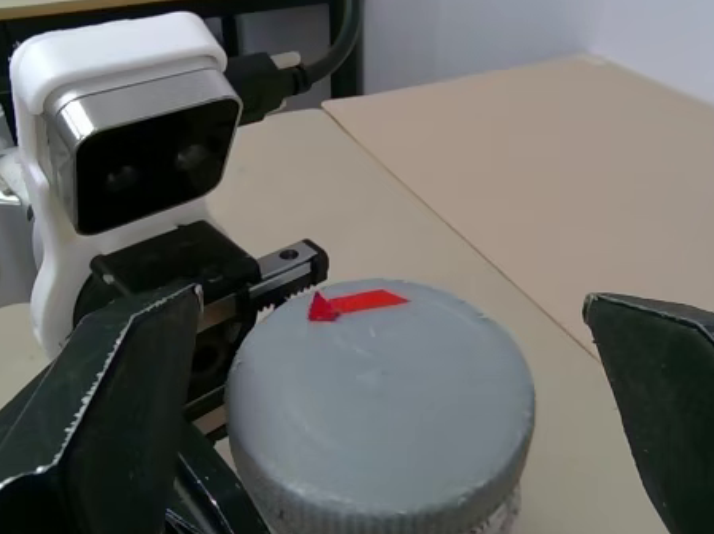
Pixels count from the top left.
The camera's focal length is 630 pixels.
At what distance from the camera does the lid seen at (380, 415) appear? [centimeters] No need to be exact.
I'd estimate 9 centimeters.
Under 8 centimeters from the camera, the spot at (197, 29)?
nope
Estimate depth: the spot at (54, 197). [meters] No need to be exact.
I'd estimate 0.15 meters.
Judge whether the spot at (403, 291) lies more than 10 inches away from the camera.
nope
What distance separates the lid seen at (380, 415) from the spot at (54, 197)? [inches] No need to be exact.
It comes to 4 inches.
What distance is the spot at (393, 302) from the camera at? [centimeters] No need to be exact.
Estimated at 11 centimeters.
